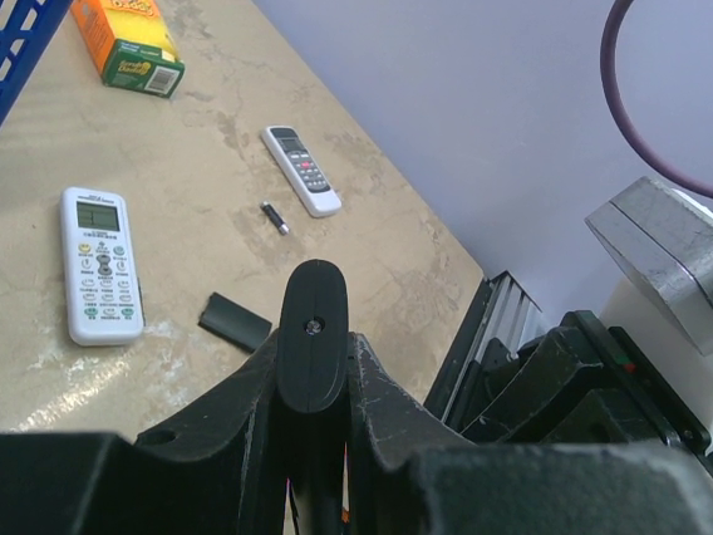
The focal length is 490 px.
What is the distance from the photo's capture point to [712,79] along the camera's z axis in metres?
0.626

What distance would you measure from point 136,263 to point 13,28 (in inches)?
7.59

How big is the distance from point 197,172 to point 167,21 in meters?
0.251

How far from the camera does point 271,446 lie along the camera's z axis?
0.282 feet

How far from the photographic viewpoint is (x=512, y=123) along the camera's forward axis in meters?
0.752

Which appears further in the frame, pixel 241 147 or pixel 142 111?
pixel 241 147

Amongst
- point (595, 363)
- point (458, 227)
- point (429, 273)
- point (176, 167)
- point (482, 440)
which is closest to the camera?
point (595, 363)

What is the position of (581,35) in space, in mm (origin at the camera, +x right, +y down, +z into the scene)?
(310, -318, 667)

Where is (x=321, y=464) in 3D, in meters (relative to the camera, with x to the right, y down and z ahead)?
(-0.007, 0.040, 0.101)

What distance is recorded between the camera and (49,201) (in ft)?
1.251

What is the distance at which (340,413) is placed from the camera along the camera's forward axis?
0.095 meters

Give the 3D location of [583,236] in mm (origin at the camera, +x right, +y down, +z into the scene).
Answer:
(359, -49, 777)

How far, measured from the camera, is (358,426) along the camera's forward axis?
80 millimetres

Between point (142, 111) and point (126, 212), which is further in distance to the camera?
point (142, 111)

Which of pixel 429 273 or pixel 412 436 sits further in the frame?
pixel 429 273

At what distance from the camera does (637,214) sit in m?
0.147

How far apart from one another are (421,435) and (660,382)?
124 mm

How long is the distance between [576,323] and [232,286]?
13.34 inches

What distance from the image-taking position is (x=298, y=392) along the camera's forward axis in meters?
0.092

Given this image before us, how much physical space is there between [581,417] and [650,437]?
0.020 metres

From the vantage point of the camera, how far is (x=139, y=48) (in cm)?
47.5

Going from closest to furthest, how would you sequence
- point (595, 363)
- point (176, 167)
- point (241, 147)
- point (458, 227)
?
point (595, 363), point (176, 167), point (241, 147), point (458, 227)

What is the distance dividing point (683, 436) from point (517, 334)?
64.5cm
